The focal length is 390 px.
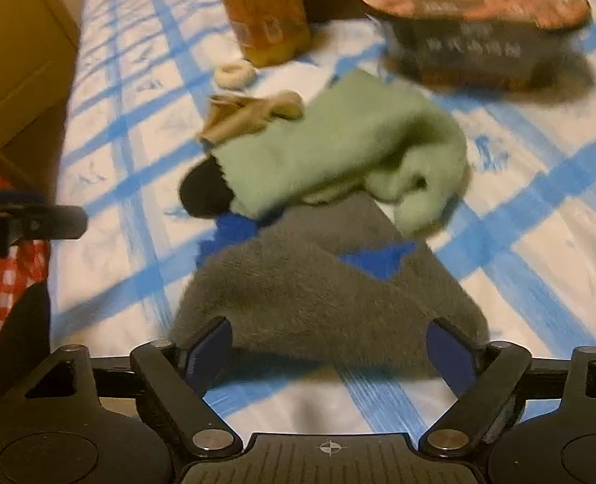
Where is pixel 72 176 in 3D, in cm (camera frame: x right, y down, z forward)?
(-27.3, -7.6, 42.4)

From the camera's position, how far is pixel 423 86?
0.336 metres

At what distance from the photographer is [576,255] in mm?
220

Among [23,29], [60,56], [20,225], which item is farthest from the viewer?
[60,56]

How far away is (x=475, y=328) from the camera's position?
0.200 metres

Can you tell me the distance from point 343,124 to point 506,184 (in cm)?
13.3

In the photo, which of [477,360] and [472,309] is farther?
[472,309]

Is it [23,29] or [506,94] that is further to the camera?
[23,29]

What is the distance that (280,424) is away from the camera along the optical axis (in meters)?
0.222

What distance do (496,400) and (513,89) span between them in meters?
0.333

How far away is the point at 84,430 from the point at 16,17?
6.787ft

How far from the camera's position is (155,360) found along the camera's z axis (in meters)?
0.087

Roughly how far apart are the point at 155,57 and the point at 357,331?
0.522 m

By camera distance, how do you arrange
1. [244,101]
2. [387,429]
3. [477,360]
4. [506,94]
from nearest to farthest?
[477,360] → [387,429] → [506,94] → [244,101]

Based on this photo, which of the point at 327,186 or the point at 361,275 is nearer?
the point at 361,275

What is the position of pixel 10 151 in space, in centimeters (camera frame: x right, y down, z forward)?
(-151.6, -45.3, 166.2)

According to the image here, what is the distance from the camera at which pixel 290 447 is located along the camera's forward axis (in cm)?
5.8

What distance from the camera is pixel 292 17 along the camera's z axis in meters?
0.390

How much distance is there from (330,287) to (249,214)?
0.115 metres

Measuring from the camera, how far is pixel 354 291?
7.51 inches

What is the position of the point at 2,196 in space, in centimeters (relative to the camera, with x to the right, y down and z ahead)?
(-15.4, -2.2, 16.5)

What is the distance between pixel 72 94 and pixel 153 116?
0.866 feet

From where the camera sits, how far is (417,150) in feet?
0.870
